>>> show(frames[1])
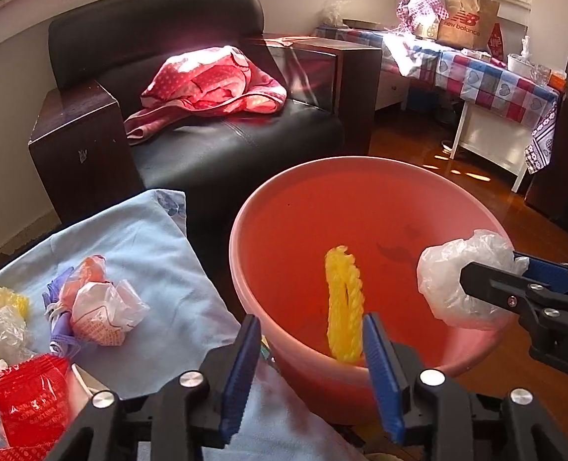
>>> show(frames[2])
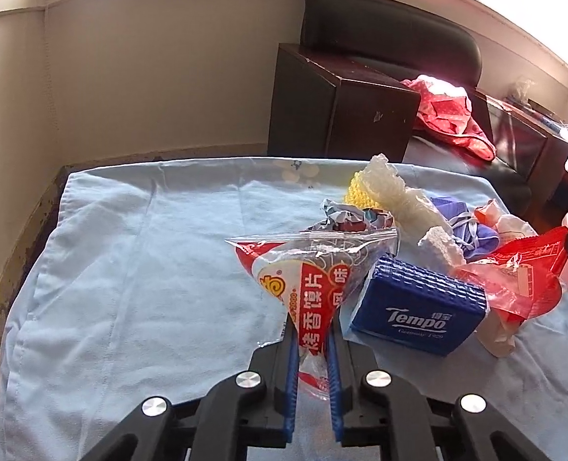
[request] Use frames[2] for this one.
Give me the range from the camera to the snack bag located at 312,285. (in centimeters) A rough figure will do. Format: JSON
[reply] {"estimate_cm": 11}
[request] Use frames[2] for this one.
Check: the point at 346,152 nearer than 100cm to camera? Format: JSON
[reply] {"estimate": true}
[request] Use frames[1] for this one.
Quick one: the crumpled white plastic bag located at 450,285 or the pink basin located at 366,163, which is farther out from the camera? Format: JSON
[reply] {"estimate": "pink basin"}
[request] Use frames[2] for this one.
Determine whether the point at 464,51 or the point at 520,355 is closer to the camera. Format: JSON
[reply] {"estimate": "point at 520,355"}
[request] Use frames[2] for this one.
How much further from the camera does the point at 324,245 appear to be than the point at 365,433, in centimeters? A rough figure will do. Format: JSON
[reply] {"estimate_cm": 6}
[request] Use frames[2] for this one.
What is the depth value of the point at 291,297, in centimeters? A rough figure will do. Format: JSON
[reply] {"estimate_cm": 11}
